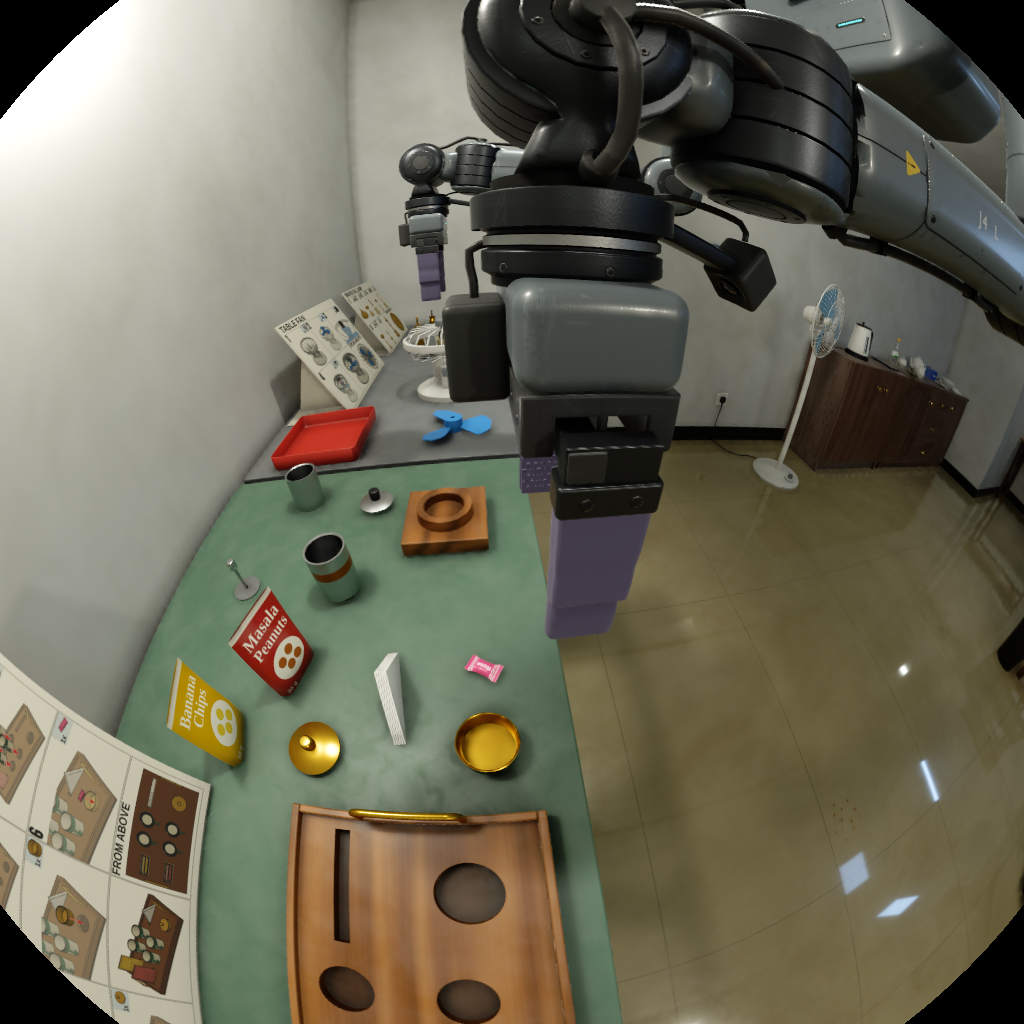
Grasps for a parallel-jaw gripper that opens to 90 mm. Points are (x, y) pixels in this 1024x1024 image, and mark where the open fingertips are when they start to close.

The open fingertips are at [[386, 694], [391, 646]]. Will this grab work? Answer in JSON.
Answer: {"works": false, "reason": "finger_hits_object"}

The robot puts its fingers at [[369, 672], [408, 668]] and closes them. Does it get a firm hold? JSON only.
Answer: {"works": true}

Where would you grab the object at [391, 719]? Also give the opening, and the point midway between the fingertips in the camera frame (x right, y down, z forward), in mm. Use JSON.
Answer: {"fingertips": [[373, 688], [406, 684]], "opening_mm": 34, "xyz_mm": [-121, 173, 346]}

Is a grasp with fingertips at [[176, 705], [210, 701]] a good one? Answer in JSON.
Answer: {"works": true}

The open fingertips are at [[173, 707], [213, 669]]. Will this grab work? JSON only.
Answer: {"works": true}

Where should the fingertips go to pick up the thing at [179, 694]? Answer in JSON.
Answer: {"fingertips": [[190, 746], [196, 668]]}

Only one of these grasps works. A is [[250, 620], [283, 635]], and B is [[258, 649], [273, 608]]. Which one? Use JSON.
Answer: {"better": "A", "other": "too_narrow"}

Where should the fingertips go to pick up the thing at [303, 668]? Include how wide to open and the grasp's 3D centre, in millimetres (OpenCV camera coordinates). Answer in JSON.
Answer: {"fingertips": [[241, 666], [289, 601]], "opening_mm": 90, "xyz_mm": [-250, 123, 327]}

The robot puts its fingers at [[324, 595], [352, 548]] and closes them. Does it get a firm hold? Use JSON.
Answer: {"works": true}

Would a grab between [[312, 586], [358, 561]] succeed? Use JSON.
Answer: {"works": true}

